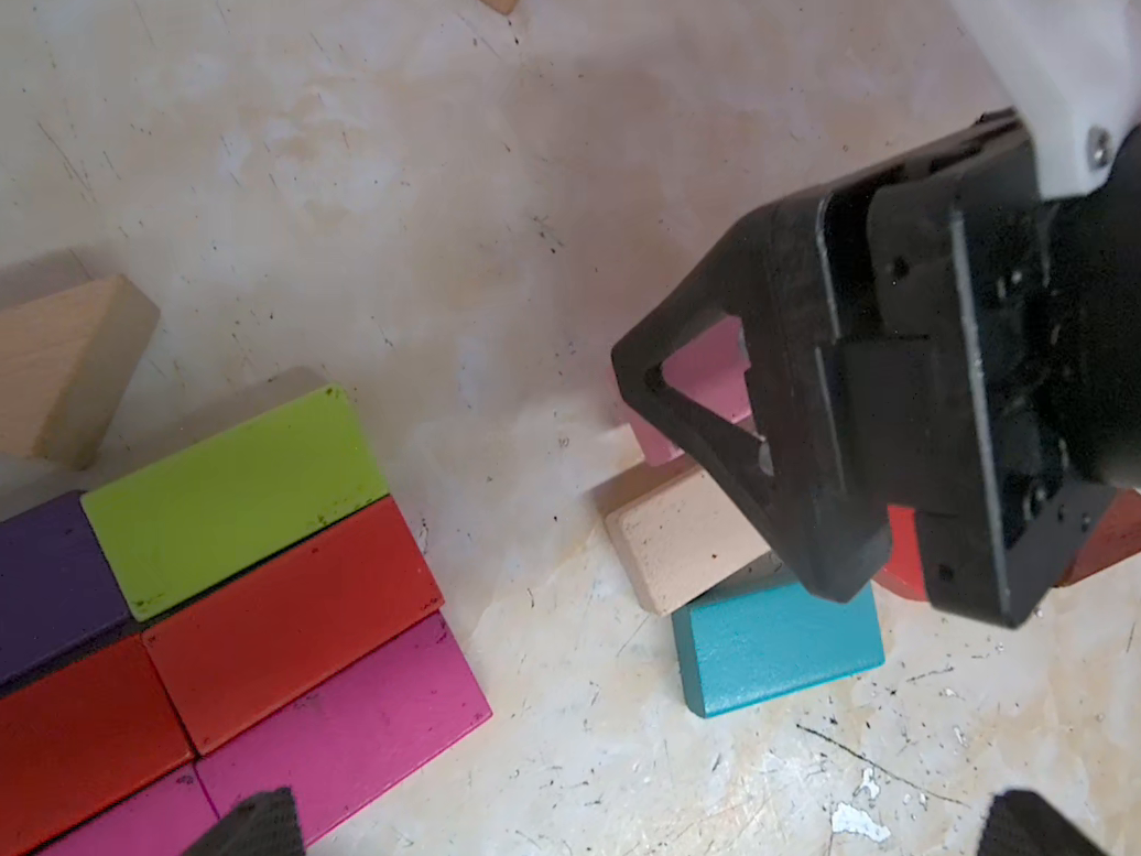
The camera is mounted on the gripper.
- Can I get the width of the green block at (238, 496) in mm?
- 29 millimetres
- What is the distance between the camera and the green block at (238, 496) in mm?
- 174 millimetres
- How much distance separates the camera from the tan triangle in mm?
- 150 millimetres
